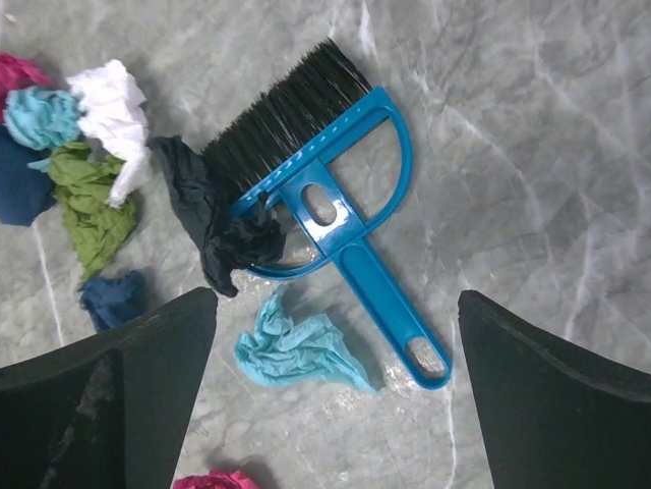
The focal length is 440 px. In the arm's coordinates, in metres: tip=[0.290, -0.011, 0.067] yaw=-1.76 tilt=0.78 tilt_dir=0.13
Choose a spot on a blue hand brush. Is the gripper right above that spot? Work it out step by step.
Blue hand brush: at (320, 109)
Spot straight below the gripper: (375, 267)
Gap right in the image ≈ -0.025 m
Gap up in the image ≈ 0.070 m
Image right, in the arm's axes = (cos(yaw), sin(yaw)) = (cos(-1.76), sin(-1.76)) = (-0.188, -0.982)
Image up, in the arm's axes = (-sin(yaw), cos(yaw)) = (0.982, -0.188)
Move = gap right × image right + gap up × image up = -0.025 × (-0.188, -0.982) + 0.070 × (0.982, -0.188) = (0.073, 0.011) m
Target = tip + move = (0.290, -0.011) + (0.073, 0.011) = (0.363, 0.000) m
Distance to move = √(0.073² + 0.011²) = 0.074 m
Lined up (within 0.02 m)? 0.074 ≥ 0.02, so no
